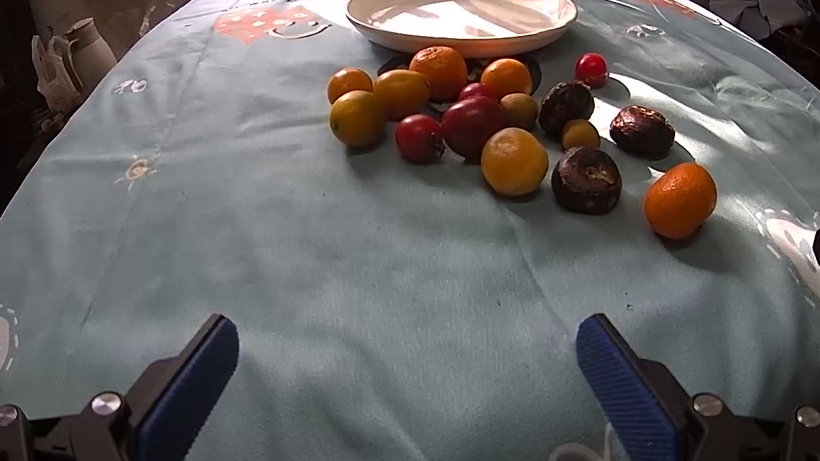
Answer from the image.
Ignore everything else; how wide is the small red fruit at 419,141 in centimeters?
From the image, the width of the small red fruit at 419,141 is estimated at 2.9 cm.
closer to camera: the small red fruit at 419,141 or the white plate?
Of the small red fruit at 419,141 and the white plate, the camera is closer to the small red fruit.
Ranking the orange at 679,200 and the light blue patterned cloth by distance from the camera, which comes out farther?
In terms of distance to the camera, between the orange at 679,200 and the light blue patterned cloth the larger belongs to the orange.
